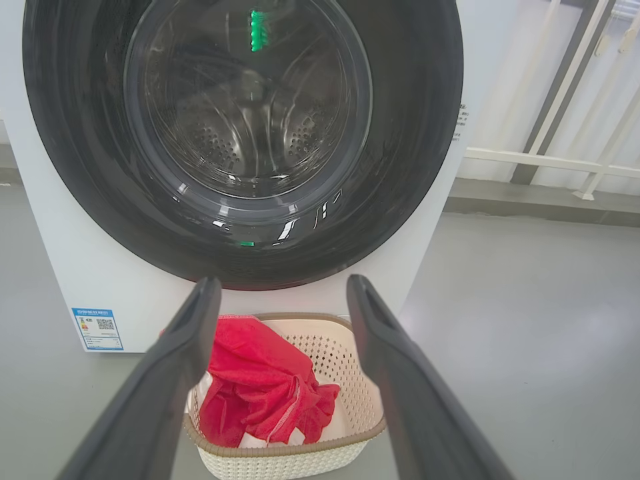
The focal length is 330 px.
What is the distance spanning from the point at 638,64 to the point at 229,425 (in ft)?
6.520

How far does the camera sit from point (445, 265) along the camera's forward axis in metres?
1.075

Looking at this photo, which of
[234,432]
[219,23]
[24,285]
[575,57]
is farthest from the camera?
[575,57]

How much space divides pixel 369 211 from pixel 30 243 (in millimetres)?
963

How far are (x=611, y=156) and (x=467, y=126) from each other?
1618 mm

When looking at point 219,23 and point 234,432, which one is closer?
point 219,23

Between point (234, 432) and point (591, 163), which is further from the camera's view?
point (591, 163)

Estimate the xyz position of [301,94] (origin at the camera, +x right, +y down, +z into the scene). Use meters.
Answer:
(-0.023, -0.190, 0.420)

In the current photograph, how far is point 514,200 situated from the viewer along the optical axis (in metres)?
1.513

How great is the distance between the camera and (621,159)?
162.4 centimetres

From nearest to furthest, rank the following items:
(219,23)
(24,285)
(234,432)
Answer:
(219,23) → (234,432) → (24,285)

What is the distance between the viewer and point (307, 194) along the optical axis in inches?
19.11

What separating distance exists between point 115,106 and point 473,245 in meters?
1.174

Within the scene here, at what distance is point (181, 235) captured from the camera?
433 mm

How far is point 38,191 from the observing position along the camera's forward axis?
0.396 meters

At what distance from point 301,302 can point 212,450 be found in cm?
26.6

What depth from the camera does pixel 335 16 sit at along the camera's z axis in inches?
13.81

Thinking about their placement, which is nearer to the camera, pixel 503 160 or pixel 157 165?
pixel 157 165

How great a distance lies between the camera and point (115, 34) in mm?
316

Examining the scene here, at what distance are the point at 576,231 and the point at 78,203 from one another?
1751mm

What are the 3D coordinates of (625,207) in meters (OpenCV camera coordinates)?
(1.412, -0.151, 1.602)

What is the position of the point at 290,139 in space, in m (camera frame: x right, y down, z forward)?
(-0.041, -0.142, 0.457)

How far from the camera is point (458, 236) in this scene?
1256 mm
